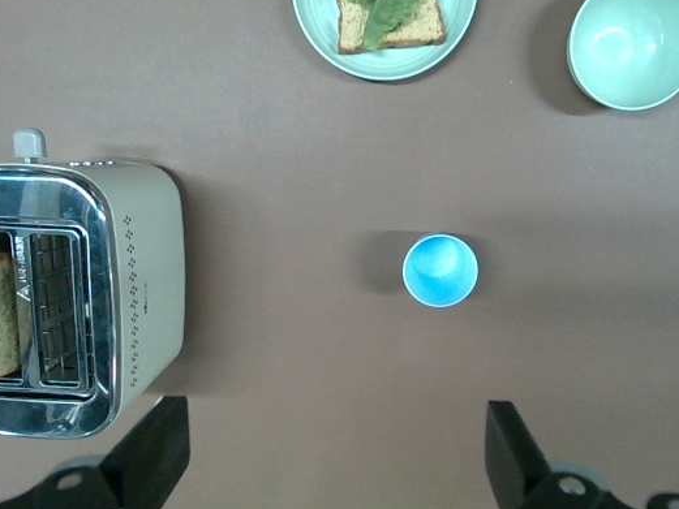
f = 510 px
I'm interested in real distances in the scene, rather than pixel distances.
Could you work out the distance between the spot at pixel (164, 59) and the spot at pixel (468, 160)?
14.4 inches.

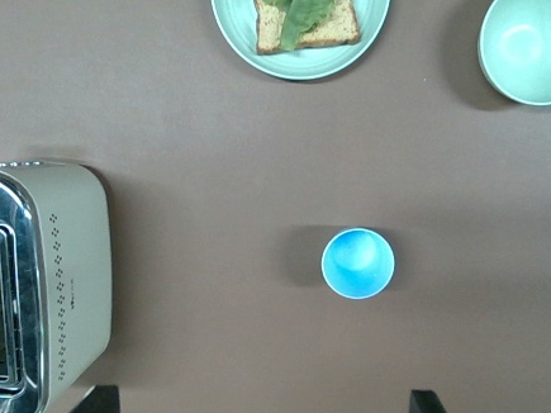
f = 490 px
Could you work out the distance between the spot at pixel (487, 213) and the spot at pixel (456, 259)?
2.6 inches.

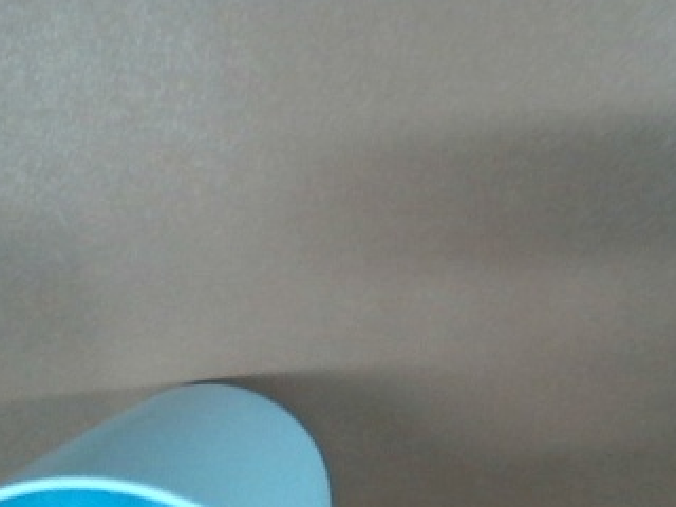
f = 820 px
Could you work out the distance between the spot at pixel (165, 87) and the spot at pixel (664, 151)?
4.5 inches.

